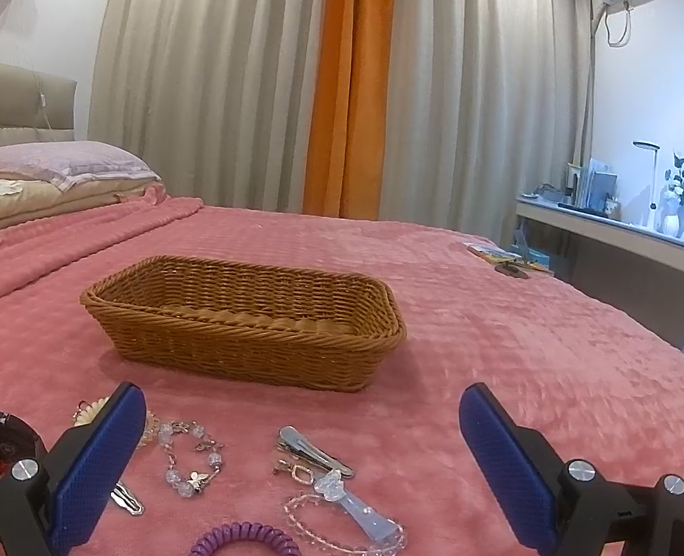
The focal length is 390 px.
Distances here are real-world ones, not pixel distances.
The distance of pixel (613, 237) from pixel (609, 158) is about 0.99 m.
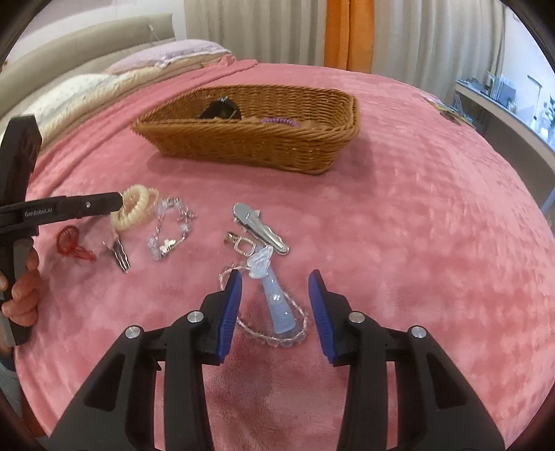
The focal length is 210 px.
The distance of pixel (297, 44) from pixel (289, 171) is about 1.90 m.
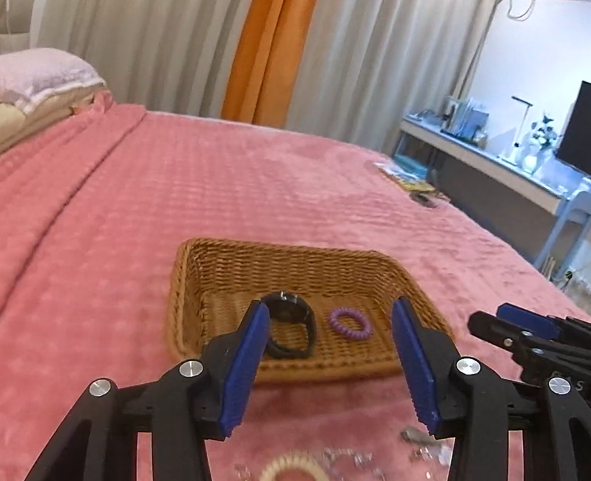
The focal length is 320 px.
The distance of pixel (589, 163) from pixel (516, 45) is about 1.14 m.
